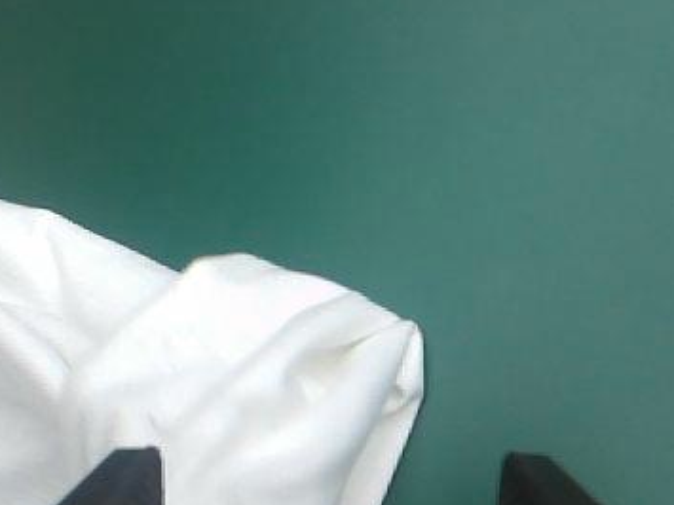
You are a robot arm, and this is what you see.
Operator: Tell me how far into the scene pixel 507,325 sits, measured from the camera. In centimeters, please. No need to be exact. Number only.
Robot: 29
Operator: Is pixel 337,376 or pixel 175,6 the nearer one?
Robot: pixel 337,376
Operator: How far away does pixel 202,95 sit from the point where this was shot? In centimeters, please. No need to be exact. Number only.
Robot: 33
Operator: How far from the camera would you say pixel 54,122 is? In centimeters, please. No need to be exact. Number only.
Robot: 33
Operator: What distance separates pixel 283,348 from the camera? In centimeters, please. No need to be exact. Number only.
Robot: 29
